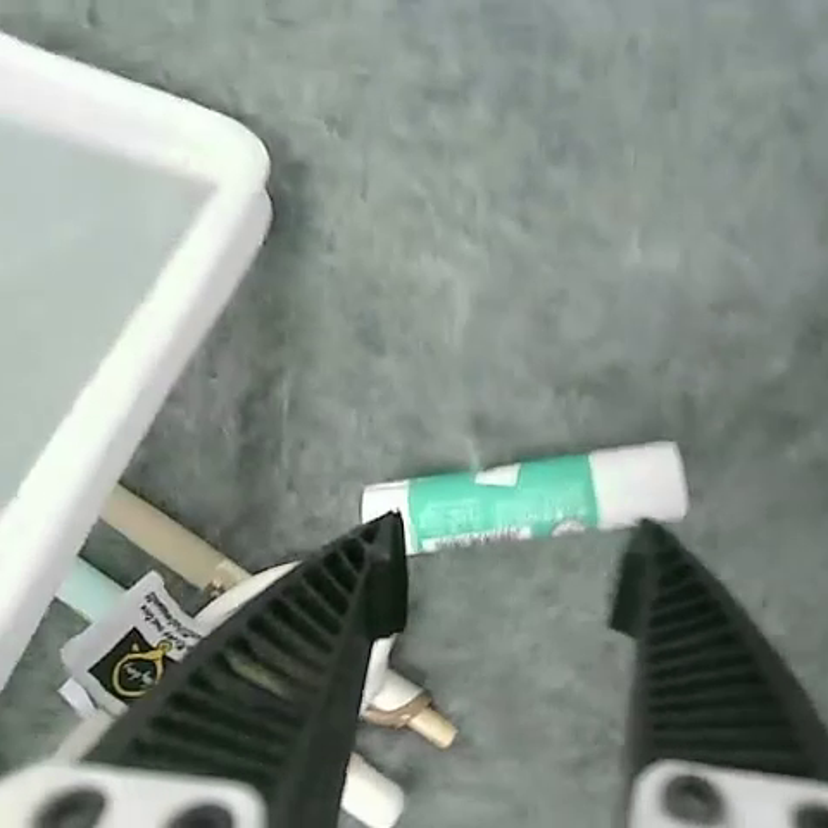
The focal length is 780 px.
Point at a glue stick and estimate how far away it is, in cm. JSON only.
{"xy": [609, 487], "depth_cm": 19.6}
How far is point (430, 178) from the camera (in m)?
0.23
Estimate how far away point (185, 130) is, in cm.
23.3
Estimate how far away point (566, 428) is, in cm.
21.5
